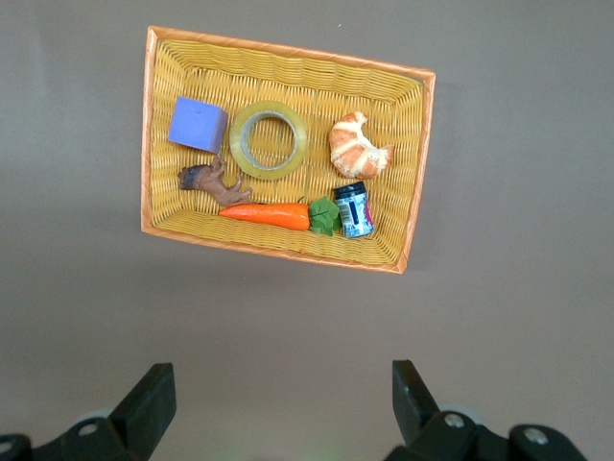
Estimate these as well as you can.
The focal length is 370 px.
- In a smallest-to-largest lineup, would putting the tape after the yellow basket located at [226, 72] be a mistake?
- Yes.
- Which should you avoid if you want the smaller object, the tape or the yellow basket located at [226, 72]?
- The yellow basket.
